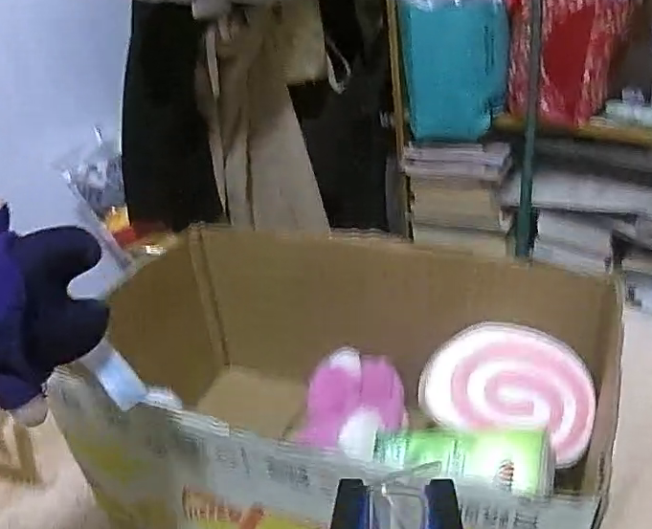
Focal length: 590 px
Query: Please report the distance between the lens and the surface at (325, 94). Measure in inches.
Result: ~46.2 inches
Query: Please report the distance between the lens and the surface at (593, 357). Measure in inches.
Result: ~10.8 inches
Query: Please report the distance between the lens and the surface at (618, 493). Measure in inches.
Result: ~10.9 inches
